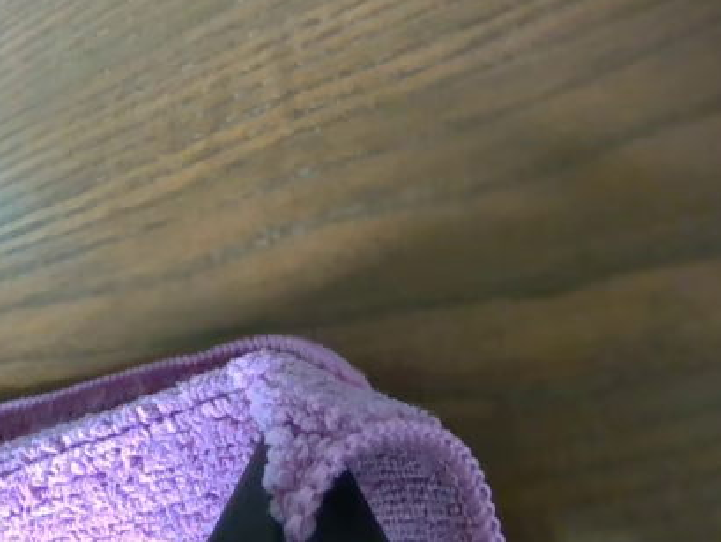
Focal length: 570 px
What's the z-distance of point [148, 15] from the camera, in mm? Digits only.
180
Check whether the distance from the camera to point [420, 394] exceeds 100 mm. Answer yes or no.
Yes
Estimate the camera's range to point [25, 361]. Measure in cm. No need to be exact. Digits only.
17
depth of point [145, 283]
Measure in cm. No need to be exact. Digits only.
16
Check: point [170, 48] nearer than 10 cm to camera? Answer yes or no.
No
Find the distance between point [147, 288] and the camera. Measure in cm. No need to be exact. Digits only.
16
